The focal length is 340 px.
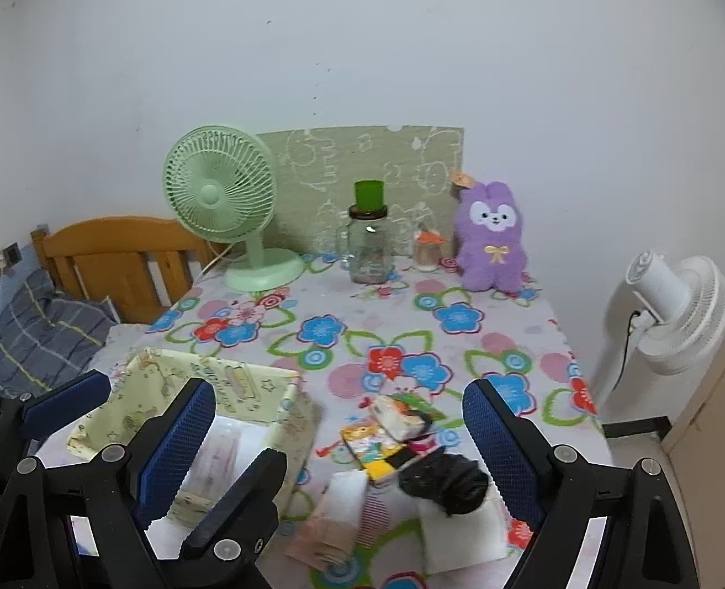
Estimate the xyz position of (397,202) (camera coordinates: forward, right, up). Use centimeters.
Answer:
(70.5, 7.5, 19.4)

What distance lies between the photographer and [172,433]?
79mm

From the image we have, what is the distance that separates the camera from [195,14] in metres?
0.508

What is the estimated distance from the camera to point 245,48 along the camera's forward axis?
1.835ft

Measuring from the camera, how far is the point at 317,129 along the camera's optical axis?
25.48 inches

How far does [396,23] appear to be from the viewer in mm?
506

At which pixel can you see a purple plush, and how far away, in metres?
[490,238], 0.584 metres

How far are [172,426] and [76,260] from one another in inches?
50.02

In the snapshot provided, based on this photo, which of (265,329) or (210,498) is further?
(265,329)

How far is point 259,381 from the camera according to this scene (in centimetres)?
31.2

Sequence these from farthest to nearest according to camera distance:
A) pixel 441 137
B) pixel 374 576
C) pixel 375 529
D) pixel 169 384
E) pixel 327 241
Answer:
pixel 327 241, pixel 441 137, pixel 169 384, pixel 375 529, pixel 374 576

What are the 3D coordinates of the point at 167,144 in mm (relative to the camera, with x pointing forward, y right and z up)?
(687, -480, 377)

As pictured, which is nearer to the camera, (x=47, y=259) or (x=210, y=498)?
(x=210, y=498)

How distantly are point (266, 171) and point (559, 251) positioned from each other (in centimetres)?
64.5

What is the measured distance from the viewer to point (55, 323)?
768 mm

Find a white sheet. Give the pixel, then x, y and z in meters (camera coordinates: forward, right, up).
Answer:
[457, 536], at (0.229, 0.085, -0.206)

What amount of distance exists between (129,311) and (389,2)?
1.152 m

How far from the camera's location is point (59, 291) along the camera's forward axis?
3.076 ft

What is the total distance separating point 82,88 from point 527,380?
127.6cm

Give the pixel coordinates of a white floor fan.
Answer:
(672, 298)
